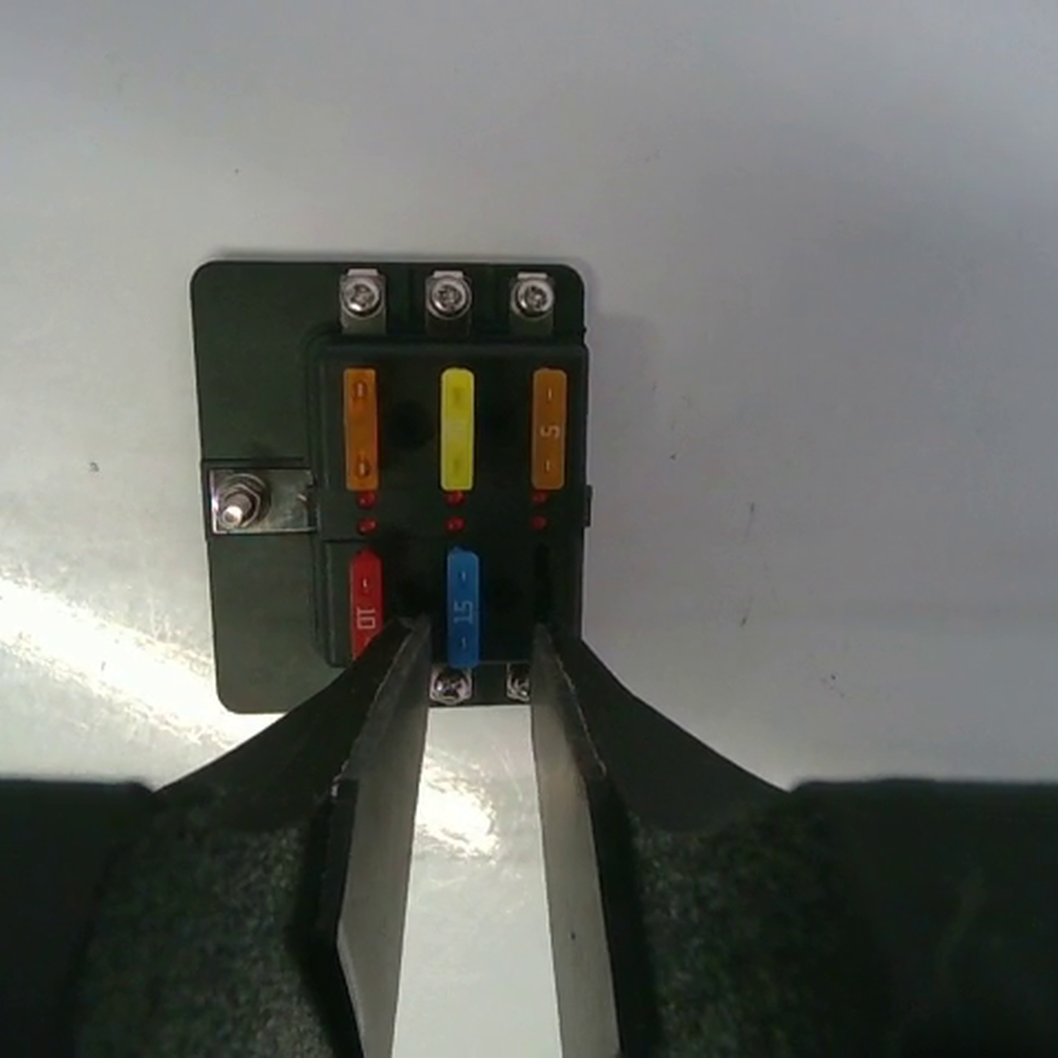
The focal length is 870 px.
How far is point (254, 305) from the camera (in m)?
0.15
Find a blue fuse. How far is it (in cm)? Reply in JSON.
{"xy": [461, 563], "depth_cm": 14.8}
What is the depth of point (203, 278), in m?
0.15
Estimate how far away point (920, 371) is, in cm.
17.1
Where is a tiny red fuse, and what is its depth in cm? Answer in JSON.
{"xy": [364, 574], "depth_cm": 14.7}
